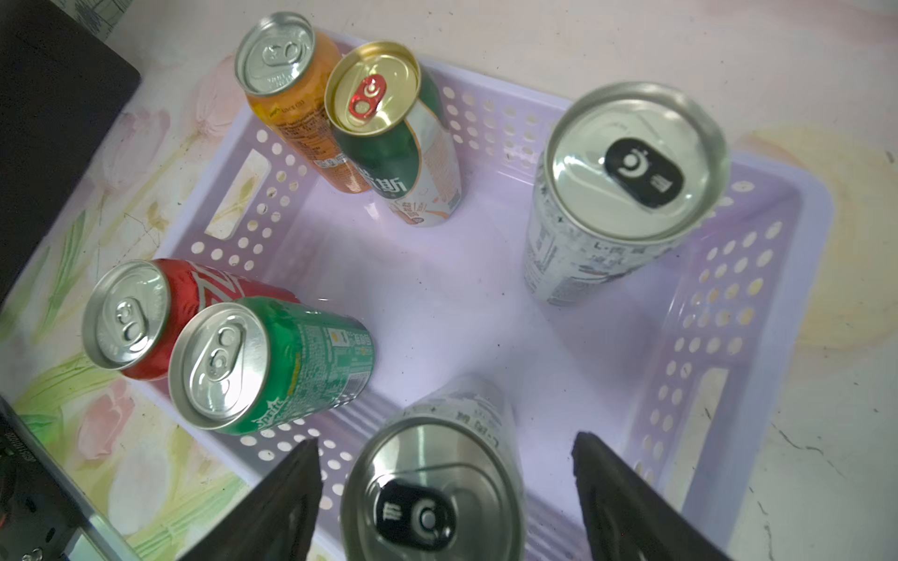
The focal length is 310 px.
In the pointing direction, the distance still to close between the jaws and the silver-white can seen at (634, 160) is 45 mm.
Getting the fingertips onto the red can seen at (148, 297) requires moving 161 mm left, 2 mm up and 81 mm forward.
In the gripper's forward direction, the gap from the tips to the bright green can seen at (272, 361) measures 52 mm.
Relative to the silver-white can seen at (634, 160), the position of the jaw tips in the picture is lower.
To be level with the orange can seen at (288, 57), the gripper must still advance 155 mm.
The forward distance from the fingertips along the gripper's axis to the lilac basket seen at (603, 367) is 109 mm.
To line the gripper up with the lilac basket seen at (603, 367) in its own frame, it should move 110 mm right and 65 mm down.
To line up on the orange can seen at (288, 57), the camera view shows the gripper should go up.
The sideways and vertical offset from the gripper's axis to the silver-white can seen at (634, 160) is 61 mm right and 73 mm up.
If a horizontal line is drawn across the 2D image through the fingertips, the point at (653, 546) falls below it.
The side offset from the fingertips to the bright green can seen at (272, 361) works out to 82 mm left.
